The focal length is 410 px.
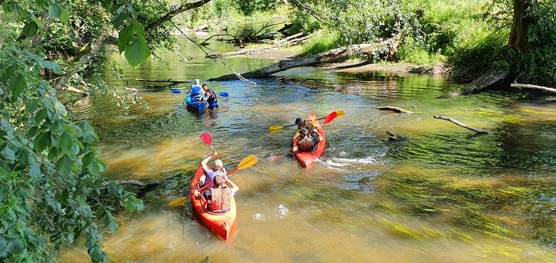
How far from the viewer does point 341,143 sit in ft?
32.7

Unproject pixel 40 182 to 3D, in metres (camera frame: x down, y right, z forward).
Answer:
(0.32, -1.48, 2.53)

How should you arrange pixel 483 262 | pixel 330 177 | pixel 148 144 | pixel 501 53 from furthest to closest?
1. pixel 501 53
2. pixel 148 144
3. pixel 330 177
4. pixel 483 262

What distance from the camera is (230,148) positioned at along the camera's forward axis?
32.1ft

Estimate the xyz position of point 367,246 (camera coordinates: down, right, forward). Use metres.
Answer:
(1.56, 1.21, 5.55)

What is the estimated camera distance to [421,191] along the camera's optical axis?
712 cm

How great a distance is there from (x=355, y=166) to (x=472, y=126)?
4.46 meters

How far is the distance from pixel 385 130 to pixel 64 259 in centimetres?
813

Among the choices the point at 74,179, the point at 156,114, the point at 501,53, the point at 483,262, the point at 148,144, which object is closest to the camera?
the point at 74,179

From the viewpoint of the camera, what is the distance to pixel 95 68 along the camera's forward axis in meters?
7.09

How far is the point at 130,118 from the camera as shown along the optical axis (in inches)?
489

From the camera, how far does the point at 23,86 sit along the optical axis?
1.63m

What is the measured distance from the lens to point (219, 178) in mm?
6128

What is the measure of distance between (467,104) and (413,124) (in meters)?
3.18

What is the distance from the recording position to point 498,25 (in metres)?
17.3

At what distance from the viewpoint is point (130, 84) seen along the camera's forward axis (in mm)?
17377

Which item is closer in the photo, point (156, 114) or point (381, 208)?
point (381, 208)

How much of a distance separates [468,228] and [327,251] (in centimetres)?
210

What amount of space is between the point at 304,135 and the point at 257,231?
10.9 feet

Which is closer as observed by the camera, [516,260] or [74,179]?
[74,179]

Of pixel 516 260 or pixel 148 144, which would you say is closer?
pixel 516 260

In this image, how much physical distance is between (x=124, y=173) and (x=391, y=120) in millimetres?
7305

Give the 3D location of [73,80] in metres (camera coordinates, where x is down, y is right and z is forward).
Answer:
(-0.90, -3.60, 7.18)
